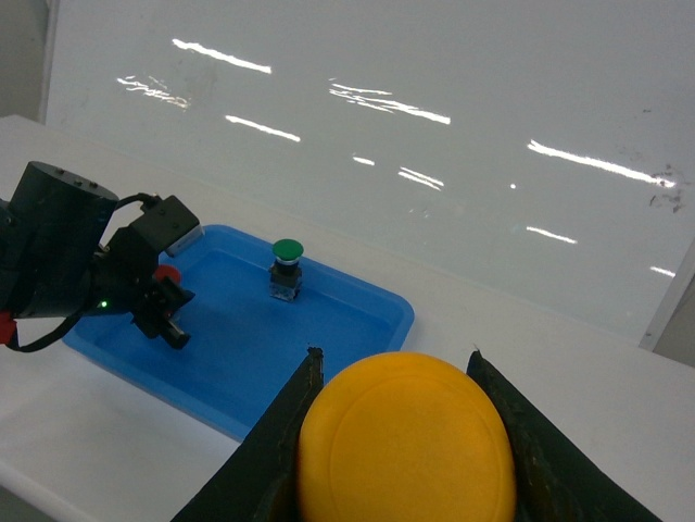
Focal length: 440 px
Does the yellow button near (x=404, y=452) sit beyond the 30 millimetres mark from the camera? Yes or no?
Yes.

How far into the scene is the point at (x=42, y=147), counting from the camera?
794 millimetres.

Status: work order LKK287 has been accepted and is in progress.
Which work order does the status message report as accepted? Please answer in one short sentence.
The accepted work order is LKK287.

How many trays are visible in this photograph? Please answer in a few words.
One tray.

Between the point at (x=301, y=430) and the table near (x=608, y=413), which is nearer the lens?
The point at (x=301, y=430).

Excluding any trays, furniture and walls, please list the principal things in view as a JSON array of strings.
["large yellow-orange round button", "green button", "red round object", "black robotic arm", "black gripper fingers"]

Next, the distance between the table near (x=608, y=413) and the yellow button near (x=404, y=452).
543 millimetres.

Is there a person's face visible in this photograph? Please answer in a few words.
No, there is not.

